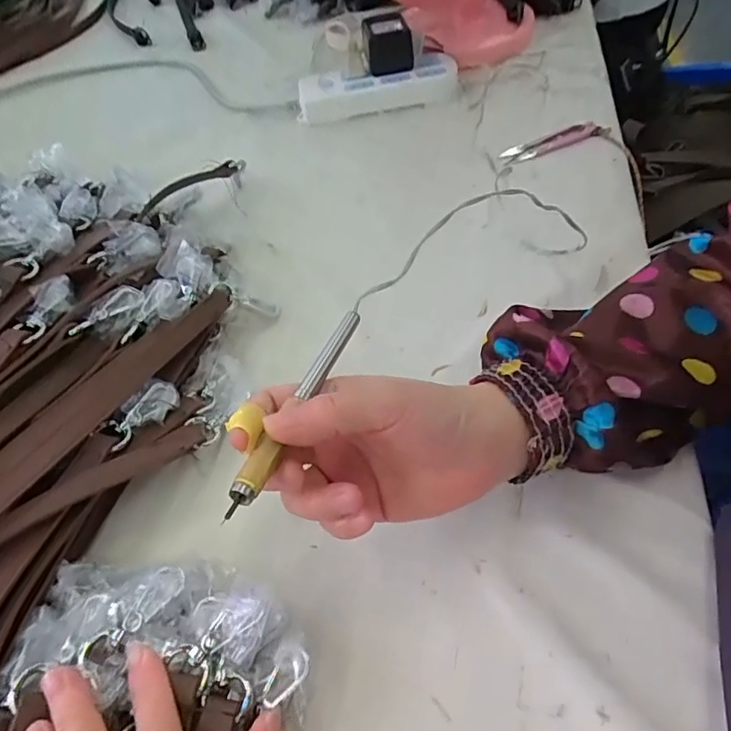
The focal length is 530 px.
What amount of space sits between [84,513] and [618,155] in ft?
1.720

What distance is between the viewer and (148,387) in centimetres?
34.1

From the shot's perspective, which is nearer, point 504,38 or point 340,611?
point 340,611

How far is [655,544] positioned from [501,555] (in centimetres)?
8.1

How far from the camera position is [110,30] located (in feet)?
2.862

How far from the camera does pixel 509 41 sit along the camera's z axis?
2.169 feet

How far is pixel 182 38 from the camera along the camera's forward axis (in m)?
0.832

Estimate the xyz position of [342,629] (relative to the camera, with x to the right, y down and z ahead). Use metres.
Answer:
(-0.012, 0.137, 0.277)

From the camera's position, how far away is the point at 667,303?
0.958 ft

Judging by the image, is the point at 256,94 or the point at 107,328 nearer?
the point at 107,328

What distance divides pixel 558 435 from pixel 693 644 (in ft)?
0.369

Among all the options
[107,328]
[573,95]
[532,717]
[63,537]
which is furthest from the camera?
[573,95]

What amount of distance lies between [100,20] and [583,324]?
3.184 ft

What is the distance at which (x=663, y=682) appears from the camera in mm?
240

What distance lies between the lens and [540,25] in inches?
28.16

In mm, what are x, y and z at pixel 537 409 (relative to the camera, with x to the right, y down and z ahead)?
(85, 22, 262)

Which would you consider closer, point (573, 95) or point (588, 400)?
point (588, 400)

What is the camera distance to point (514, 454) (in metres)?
0.265

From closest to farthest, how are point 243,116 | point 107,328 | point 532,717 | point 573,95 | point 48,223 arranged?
1. point 532,717
2. point 107,328
3. point 48,223
4. point 573,95
5. point 243,116

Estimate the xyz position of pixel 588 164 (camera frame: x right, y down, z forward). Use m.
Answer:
(0.208, -0.188, 0.497)

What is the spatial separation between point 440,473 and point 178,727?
0.153 m

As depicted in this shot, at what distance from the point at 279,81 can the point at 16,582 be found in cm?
63.0

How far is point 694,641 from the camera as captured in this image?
0.807ft
